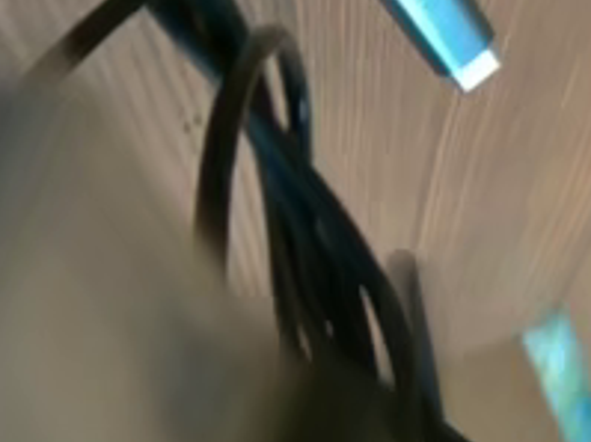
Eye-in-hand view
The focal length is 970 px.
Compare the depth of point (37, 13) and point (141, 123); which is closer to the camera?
point (37, 13)
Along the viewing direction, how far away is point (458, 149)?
About 62.8 centimeters from the camera.
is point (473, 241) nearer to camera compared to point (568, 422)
Yes
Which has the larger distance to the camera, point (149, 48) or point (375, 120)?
point (375, 120)
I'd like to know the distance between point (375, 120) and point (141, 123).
Just about 13.6 centimeters.
